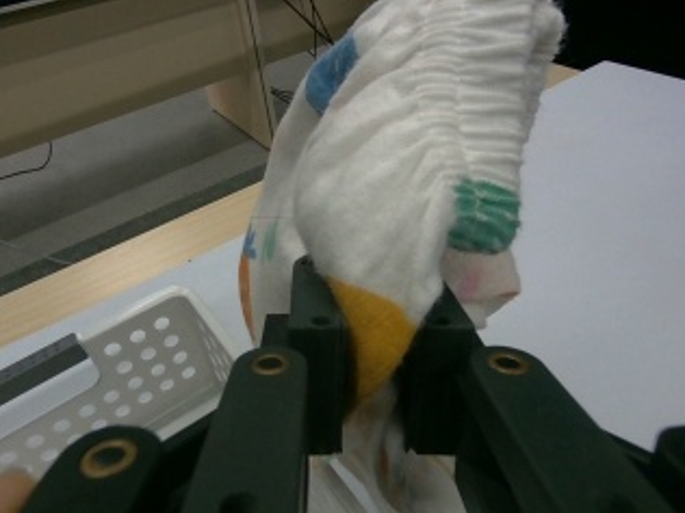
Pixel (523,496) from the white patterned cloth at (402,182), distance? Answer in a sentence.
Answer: It's about 4.9 cm.
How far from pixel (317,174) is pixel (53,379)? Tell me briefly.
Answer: Best guess: 23.0 cm.
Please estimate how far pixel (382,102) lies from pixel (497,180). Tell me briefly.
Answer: Roughly 2.4 cm in a straight line.
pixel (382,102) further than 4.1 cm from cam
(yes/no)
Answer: yes
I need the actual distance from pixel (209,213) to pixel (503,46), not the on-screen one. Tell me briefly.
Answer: approx 46.2 cm
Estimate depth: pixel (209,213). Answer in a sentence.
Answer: It's about 50.9 cm away.
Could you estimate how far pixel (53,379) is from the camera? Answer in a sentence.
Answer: Pixel (53,379) sits about 24.3 cm away.
